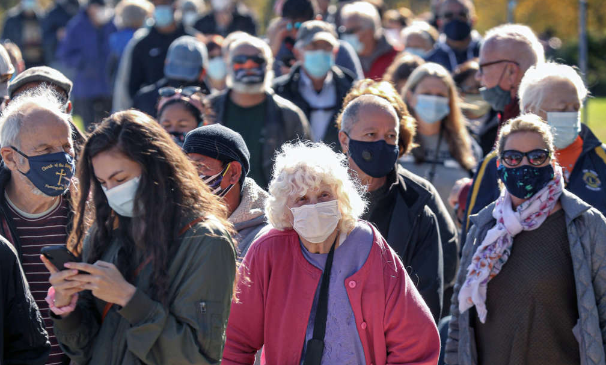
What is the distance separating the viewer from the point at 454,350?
9588mm

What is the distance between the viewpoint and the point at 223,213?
26.4 ft

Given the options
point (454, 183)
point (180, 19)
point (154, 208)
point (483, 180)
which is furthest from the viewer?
point (180, 19)

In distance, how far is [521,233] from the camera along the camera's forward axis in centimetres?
925

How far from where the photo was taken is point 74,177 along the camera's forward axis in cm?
901

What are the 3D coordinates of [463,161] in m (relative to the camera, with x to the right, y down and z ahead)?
(1.17, -0.15, 13.68)

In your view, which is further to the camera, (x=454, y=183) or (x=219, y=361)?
(x=454, y=183)

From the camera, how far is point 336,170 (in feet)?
26.7

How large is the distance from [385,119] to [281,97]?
552 centimetres

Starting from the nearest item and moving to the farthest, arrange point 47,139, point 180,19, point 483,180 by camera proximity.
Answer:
point 47,139 → point 483,180 → point 180,19

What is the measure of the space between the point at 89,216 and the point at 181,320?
0.87m

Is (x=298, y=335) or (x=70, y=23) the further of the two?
(x=70, y=23)

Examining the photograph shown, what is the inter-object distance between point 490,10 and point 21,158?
176 feet

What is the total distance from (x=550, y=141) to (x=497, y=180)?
142cm

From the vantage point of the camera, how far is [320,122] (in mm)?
16064

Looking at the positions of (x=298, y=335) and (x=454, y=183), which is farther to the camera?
(x=454, y=183)

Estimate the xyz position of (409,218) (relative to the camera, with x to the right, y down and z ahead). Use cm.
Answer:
(57, 19, 1006)

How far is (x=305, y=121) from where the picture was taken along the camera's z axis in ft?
48.5

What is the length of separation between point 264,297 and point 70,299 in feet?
4.86

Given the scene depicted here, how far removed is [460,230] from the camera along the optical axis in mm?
14163

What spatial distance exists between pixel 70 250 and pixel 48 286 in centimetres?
100

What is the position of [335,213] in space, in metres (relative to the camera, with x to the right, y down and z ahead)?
(0.14, 0.13, 7.92)

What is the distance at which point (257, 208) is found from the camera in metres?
9.53
